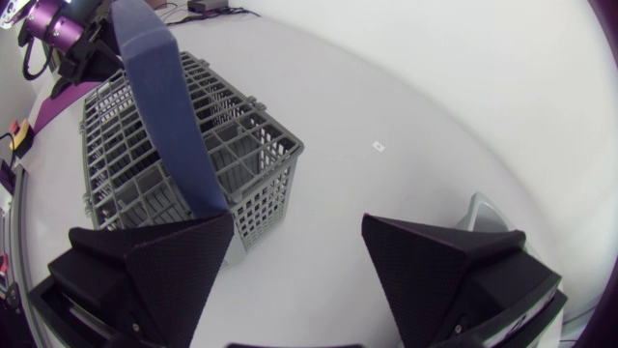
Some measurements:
From this vantage point, how far off is the spot at pixel (255, 246) in mm? 213 mm, roughly.
When you look at this picture and think about how far things are from the camera, which would you say is nearer, the spot at pixel (278, 101) or the spot at pixel (437, 175)? Closer: the spot at pixel (437, 175)
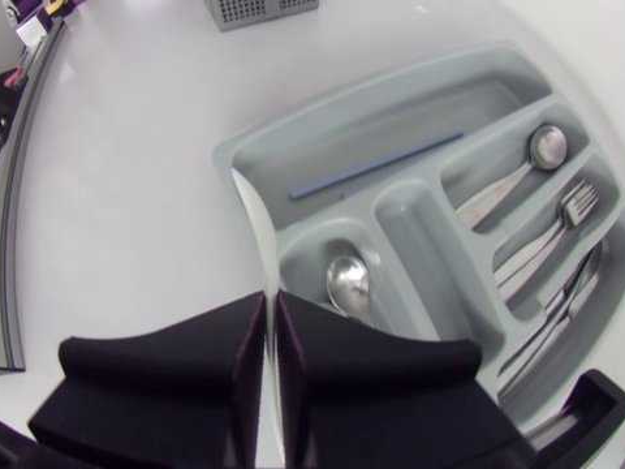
From this vantage point, how far off is the spot at pixel (323, 147) in mm? 236 mm, roughly.
When you look at this picture and think about how far things are from the camera, which would you say is nearer, the spot at pixel (514, 344) or the spot at pixel (492, 29)? Closer: the spot at pixel (514, 344)
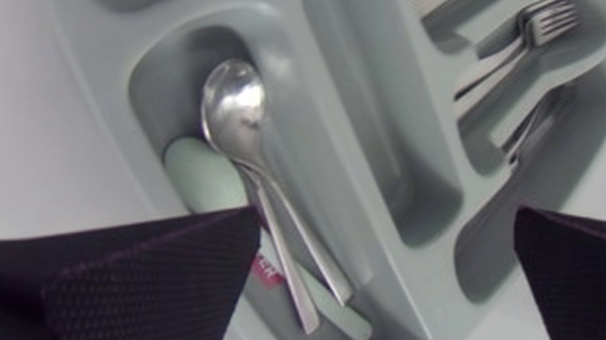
From this vantage point, how far off is the spot at pixel (249, 112) in mm? 169 mm, roughly.
When you look at this picture and think about how far things are from the camera, which would you say is nearer, the spot at pixel (85, 139) or the spot at pixel (560, 38)? Closer: the spot at pixel (85, 139)
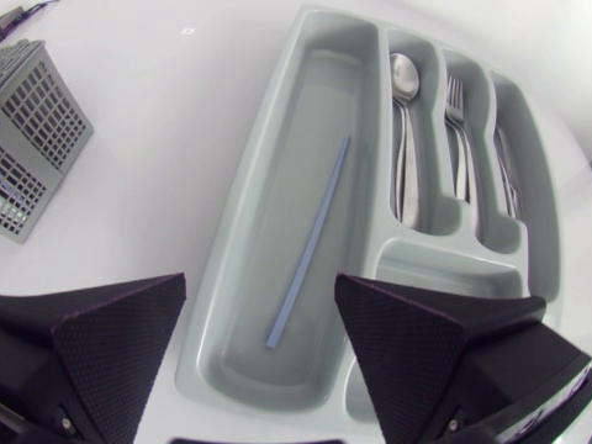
From this vantage point, how far off is the spot at pixel (369, 376) in mm? 82 mm, roughly.
When you look at this picture and think about how far things are from the camera, which would you say is nearer, the spot at pixel (280, 291) or the spot at pixel (463, 43)? Closer: the spot at pixel (280, 291)
